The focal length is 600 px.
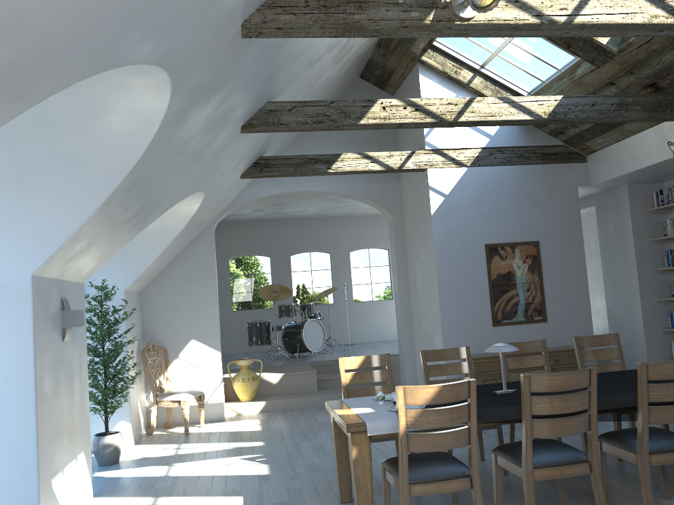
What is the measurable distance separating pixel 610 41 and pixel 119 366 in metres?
6.05

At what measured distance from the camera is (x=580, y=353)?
5621mm

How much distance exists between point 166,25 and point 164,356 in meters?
6.13

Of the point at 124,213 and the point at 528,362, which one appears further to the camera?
the point at 528,362

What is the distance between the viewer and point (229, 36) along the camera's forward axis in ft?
11.2

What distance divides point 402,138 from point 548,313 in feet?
10.3

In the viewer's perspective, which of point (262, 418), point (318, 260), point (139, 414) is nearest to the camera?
point (139, 414)

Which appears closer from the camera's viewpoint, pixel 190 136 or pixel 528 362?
pixel 190 136

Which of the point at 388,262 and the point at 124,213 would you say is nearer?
the point at 124,213

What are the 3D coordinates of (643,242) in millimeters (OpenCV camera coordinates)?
(4081, -131, 8039)

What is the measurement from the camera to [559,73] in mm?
7033

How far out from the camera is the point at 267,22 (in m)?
3.42

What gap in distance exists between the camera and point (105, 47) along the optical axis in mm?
2402

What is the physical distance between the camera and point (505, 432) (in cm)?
633

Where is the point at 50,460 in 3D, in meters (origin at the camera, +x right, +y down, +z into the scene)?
(-1.91, 1.39, 4.02)

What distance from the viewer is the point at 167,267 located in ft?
27.1

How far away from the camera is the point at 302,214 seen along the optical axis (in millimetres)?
13155

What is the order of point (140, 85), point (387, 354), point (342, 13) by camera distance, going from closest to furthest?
point (140, 85) → point (342, 13) → point (387, 354)

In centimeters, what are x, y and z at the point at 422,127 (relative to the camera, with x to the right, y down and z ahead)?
(82, -120, 577)

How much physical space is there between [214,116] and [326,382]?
19.5 feet

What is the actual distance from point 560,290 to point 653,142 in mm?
2119

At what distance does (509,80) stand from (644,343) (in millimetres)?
3865

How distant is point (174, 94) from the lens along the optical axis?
3.41 m
